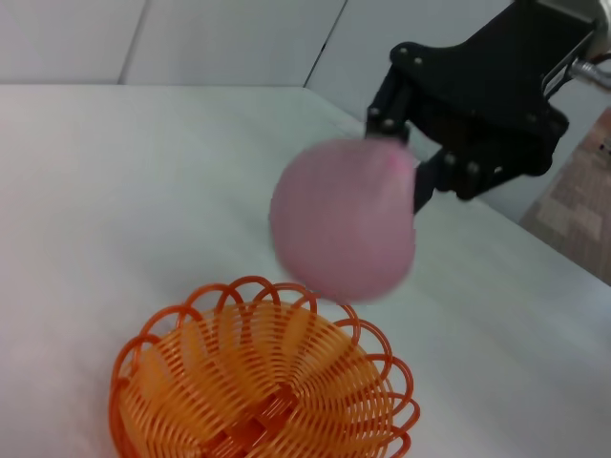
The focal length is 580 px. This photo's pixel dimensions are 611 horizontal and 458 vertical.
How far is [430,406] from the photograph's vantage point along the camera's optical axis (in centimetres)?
36.2

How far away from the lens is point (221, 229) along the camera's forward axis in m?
0.421

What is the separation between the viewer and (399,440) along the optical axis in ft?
1.043

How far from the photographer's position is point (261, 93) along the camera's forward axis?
73.4 centimetres

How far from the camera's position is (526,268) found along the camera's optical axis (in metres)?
0.648

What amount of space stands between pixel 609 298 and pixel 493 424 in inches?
15.83

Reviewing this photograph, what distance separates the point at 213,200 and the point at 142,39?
0.612 ft

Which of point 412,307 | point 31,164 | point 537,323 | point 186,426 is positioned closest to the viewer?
point 186,426

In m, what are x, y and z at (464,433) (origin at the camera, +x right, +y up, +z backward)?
(0.100, -0.123, -0.356)

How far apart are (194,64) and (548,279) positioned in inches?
17.75

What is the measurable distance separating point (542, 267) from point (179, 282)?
0.479 m

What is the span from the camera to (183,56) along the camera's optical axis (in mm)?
591

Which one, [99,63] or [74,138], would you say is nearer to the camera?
[74,138]

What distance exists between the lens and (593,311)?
0.630 m

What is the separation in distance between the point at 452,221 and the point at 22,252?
0.476m

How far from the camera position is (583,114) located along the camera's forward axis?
2.292 feet

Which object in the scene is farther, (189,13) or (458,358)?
(189,13)

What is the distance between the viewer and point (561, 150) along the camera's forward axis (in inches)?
28.36

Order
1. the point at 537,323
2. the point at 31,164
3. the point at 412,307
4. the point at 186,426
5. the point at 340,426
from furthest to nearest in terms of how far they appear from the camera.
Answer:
the point at 537,323 → the point at 412,307 → the point at 31,164 → the point at 340,426 → the point at 186,426

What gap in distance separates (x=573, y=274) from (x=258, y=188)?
42.4 cm

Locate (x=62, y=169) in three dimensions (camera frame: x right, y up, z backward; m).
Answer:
(-0.158, 0.042, -0.392)

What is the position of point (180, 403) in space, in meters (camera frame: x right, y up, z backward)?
(-0.052, -0.076, -0.259)

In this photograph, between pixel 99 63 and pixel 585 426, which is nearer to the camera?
pixel 585 426
